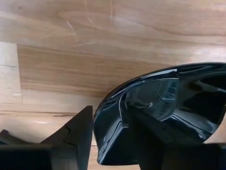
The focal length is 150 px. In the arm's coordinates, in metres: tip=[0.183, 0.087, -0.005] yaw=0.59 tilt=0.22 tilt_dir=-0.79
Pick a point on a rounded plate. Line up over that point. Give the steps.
Rounded plate: at (174, 104)
Going straight down, the gripper lands at: (112, 111)
Error right in the picture ≈ 0.045 m
Error up in the picture ≈ 0.004 m
Picture right, in the arm's axes = (cos(yaw), sin(yaw)) = (cos(0.59), sin(0.59)) = (0.831, 0.556)
Picture up, in the arm's axes = (-sin(yaw), cos(yaw)) = (-0.556, 0.831)
Move = error right · picture right + error up · picture up = 0.045 · (0.831, 0.556) + 0.004 · (-0.556, 0.831) = (0.035, 0.028) m
Target = tip + move = (0.183, 0.087) + (0.035, 0.028) = (0.218, 0.115) m
Distance to move = √(0.035² + 0.028²) = 0.045 m
Lined up before the move (within 0.02 m)? 0.045 ≥ 0.02, so no
